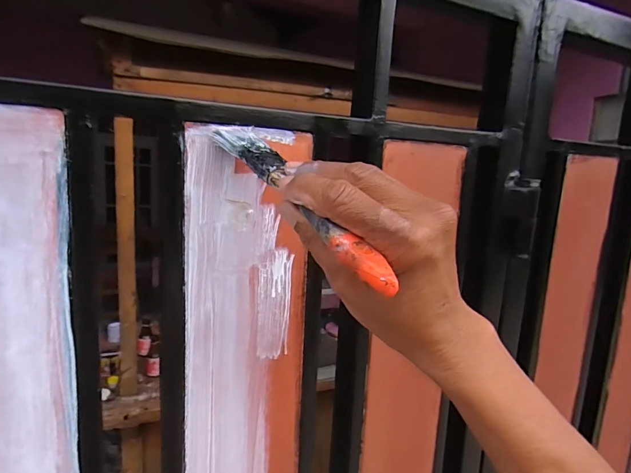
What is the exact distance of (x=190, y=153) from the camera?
10.86 inches

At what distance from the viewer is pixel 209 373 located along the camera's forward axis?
1.015ft

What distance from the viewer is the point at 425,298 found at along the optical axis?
7.71 inches

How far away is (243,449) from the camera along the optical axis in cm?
33.3

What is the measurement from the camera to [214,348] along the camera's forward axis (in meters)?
0.31

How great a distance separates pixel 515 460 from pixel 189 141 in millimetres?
266

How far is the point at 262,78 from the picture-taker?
1.25 metres

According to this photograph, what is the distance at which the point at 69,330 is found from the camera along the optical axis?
260 millimetres

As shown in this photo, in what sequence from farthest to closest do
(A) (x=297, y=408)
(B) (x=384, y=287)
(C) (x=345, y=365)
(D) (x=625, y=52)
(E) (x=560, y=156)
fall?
(D) (x=625, y=52) → (E) (x=560, y=156) → (C) (x=345, y=365) → (A) (x=297, y=408) → (B) (x=384, y=287)

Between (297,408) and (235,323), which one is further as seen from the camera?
(297,408)

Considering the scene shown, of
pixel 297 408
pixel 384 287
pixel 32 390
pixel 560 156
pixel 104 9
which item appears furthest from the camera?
pixel 104 9

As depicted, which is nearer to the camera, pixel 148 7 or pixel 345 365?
pixel 345 365

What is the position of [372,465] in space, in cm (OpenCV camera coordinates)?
(5.7, 23.1, 41.0)

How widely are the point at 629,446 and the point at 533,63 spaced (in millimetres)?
615

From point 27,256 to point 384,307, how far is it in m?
0.22

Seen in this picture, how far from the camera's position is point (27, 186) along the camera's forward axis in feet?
0.77

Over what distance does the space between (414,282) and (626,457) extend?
0.71 meters

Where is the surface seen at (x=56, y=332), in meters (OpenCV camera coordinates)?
(-0.169, 0.063, 0.256)

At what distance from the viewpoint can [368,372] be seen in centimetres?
38.3

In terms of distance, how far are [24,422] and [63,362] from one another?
0.04m

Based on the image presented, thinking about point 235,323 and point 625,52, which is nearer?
point 235,323

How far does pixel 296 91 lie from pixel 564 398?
1071 mm

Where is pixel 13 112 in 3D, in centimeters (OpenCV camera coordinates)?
(-17.6, -7.2, 22.7)
